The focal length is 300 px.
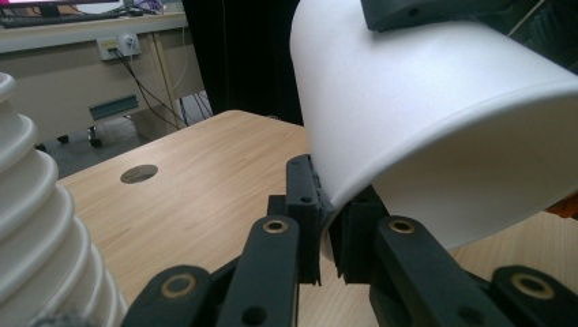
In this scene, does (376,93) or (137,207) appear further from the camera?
(137,207)

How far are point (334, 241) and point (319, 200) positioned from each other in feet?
0.05

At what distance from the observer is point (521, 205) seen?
0.13 meters

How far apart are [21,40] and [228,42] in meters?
0.77

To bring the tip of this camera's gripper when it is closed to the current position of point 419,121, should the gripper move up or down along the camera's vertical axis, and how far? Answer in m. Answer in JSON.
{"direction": "up", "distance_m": 0.017}

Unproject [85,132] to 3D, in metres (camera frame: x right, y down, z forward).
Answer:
(-1.454, -0.220, 2.091)

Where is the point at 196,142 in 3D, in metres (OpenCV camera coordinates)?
(-0.154, -0.036, 0.492)

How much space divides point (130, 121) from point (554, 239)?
8.068ft

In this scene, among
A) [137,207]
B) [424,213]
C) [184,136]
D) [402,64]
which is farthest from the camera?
[184,136]

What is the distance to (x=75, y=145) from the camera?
193.5 cm

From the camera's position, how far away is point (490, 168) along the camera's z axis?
15.0 cm

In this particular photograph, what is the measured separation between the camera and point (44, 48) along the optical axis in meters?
1.14

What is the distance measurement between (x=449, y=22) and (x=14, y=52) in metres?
1.51

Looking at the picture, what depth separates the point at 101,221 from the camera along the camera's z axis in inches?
13.00

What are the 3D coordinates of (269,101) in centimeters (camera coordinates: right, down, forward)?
(-10.4, -32.2, 153.0)

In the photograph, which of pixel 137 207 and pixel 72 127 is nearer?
pixel 137 207

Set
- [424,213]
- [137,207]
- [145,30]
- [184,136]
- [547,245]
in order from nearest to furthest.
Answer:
[424,213] → [547,245] → [137,207] → [184,136] → [145,30]

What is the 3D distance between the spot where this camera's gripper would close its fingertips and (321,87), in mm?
36

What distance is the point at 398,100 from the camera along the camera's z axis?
0.07m

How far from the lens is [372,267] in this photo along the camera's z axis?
8.0 centimetres

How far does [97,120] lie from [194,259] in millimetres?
1401

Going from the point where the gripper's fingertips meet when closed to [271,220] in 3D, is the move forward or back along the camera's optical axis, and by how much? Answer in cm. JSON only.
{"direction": "back", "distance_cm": 3.8}

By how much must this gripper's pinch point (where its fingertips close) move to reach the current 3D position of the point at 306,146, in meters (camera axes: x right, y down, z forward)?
(0.016, -0.034, 0.342)

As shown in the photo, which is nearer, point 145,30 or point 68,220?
point 68,220

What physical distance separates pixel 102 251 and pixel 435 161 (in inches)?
12.11

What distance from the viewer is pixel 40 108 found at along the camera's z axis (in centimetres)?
120.1

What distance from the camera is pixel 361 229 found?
0.08m
